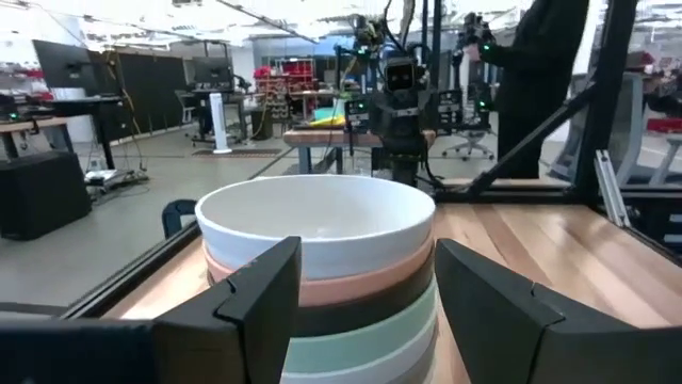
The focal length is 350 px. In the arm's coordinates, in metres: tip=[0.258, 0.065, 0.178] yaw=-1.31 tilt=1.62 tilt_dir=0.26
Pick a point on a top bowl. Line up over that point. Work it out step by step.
Top bowl: at (317, 218)
Going straight down, the gripper lands: below the image
Offset right in the image ≈ -0.035 m
Offset up in the image ≈ 0.175 m
Image right, in the arm's axes = (cos(yaw), sin(yaw)) = (cos(-1.31), sin(-1.31)) = (0.258, -0.966)
Image up, in the arm's axes = (-sin(yaw), cos(yaw)) = (0.966, 0.258)
Move = offset right × image right + offset up × image up = -0.035 × (0.258, -0.966) + 0.175 × (0.966, 0.258) = (0.160, 0.079) m
Target = tip + move = (0.258, 0.065) + (0.160, 0.079) = (0.418, 0.144) m
Length of the move = √(0.160² + 0.079²) = 0.178 m
Lined up before the move (within 0.02 m)? 0.178 ≥ 0.02, so no
